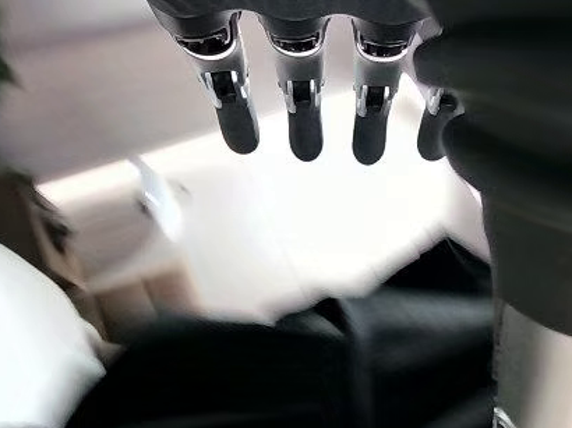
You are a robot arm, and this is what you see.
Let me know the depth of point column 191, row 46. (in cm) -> Depth: 13.8 centimetres.
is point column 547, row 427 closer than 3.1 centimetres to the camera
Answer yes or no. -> No
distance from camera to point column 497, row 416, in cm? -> 8.5 centimetres from the camera.
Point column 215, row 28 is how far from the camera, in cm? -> It's 12.3 centimetres away.
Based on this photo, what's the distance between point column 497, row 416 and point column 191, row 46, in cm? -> My estimate is 12.8 centimetres.
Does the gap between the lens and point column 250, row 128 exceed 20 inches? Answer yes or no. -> No
